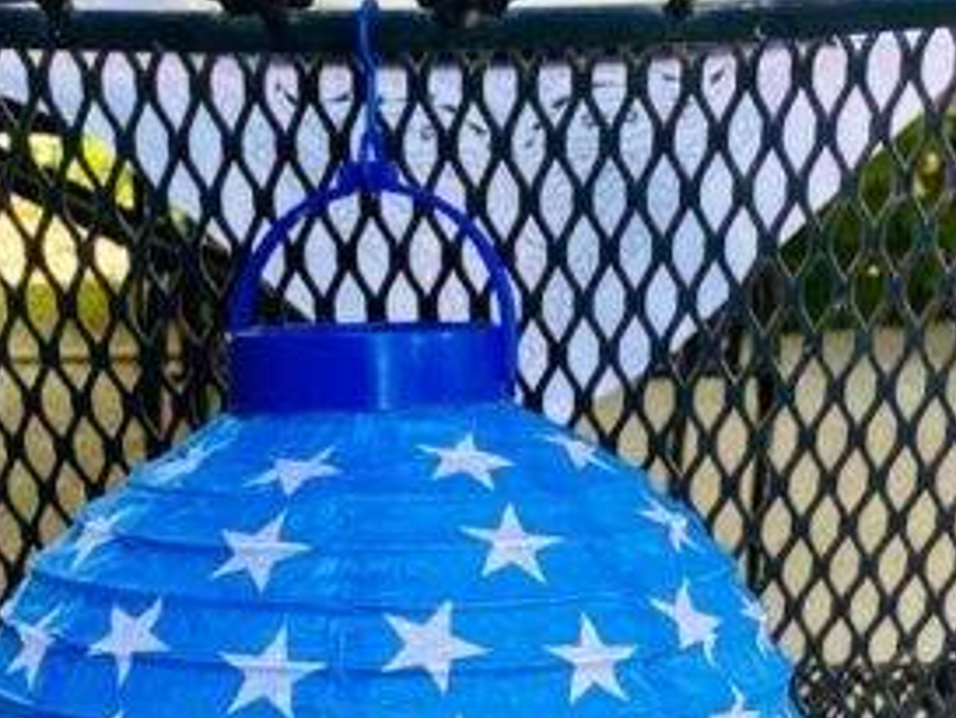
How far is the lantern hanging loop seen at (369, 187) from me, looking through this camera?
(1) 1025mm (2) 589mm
1

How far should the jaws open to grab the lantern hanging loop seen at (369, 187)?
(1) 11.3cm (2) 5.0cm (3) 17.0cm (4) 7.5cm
4

